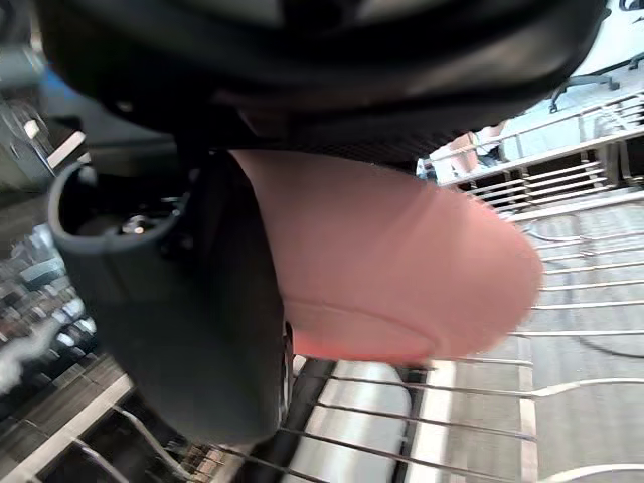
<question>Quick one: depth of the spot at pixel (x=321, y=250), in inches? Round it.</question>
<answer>Roughly 3 inches.</answer>
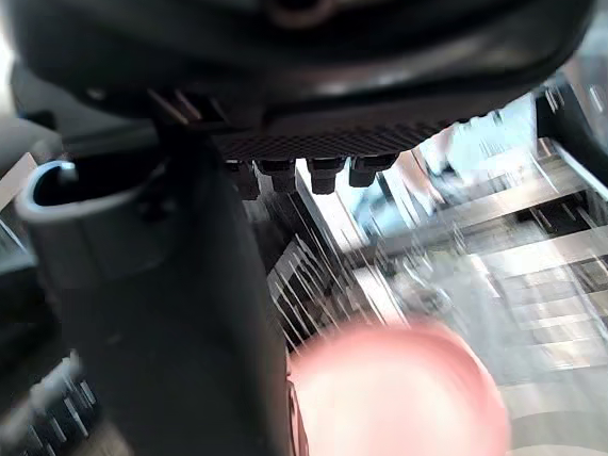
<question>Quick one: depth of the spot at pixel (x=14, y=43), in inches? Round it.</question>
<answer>Roughly 2 inches.</answer>
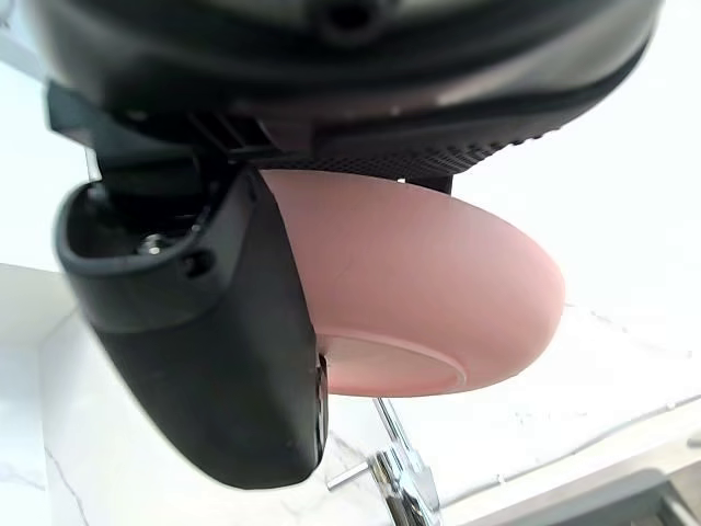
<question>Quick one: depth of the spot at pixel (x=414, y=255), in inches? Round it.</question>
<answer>Roughly 3 inches.</answer>
